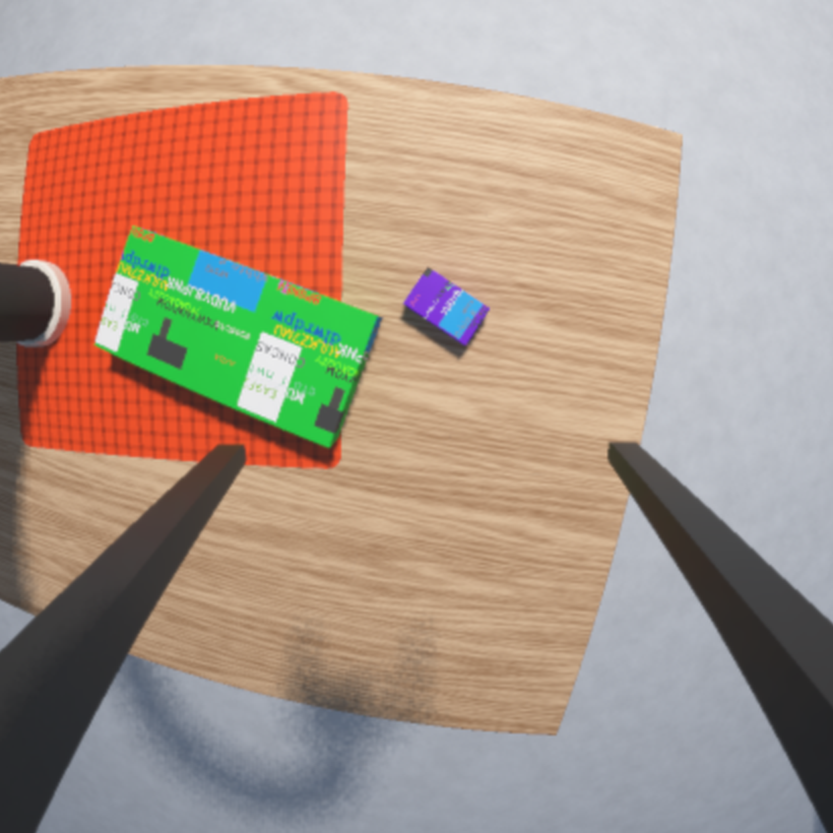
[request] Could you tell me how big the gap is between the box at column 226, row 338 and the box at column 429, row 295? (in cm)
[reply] Approximately 2.2 cm.
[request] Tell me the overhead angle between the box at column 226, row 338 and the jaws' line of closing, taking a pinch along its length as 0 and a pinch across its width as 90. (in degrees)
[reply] Approximately 21°.
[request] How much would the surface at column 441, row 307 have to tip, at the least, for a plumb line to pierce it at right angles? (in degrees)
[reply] Approximately 0°.
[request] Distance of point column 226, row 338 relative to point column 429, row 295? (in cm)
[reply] Approximately 17.3 cm.
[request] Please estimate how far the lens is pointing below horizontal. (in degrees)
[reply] Approximately 81°.
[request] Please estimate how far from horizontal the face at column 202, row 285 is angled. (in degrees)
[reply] Approximately 0°.
